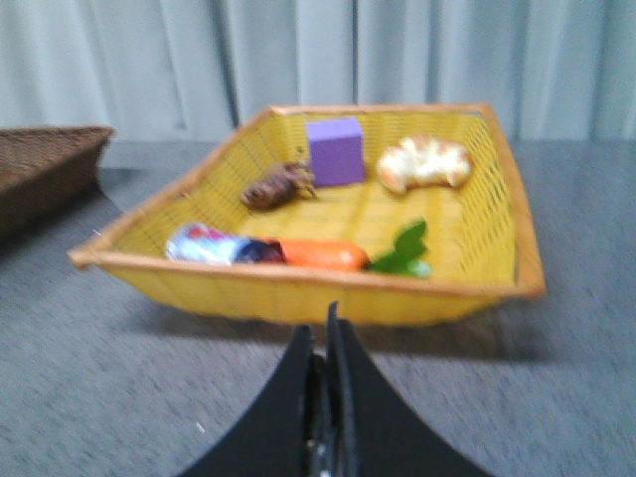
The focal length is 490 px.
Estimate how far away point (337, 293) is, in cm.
29.3
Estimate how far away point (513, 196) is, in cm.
36.4
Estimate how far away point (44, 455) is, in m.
0.26
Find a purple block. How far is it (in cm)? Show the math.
Pixel: (334, 138)
Endpoints: (333, 120), (340, 184)
Span in pixels = sqrt((340 - 333)**2 + (184 - 120)**2) = 64 px
Actual span ~ 7.4 cm
Distance = focal length * actual span / span in pixels = 490 * 7.4 / 64 = 56.7 cm
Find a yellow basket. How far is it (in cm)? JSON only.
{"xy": [484, 258], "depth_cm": 35.0}
